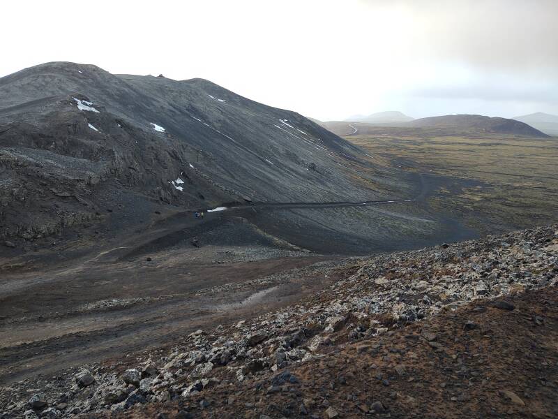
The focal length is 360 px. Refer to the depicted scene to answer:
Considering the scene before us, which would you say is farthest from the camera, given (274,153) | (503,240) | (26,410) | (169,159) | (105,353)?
(274,153)

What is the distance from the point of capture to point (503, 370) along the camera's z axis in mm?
7781

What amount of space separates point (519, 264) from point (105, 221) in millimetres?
32555

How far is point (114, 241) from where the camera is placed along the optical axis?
31.8 metres

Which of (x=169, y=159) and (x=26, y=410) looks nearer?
(x=26, y=410)

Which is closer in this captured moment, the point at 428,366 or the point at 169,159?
the point at 428,366

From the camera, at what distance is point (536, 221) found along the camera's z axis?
6109cm

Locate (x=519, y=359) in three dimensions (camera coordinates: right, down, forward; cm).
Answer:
(542, 338, 806)

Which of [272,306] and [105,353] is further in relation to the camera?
[272,306]

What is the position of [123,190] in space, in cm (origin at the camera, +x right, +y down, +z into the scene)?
(-1683, -200, 3869)

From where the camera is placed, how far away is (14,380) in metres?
13.0

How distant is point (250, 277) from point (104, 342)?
38.6 ft

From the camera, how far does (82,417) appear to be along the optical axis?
8500 millimetres

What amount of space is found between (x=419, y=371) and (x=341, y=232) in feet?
139

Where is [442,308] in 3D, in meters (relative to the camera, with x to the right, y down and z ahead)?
(4.91, 2.96, 10.75)

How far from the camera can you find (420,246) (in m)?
47.8

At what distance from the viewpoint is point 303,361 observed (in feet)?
29.9

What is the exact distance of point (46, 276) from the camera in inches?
972

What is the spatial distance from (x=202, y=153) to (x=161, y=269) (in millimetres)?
34861

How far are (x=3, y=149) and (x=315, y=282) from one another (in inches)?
1243

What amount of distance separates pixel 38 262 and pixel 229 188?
2828 centimetres

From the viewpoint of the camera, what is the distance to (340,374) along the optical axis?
8.09m

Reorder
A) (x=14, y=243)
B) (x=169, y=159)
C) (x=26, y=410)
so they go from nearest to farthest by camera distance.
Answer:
(x=26, y=410), (x=14, y=243), (x=169, y=159)
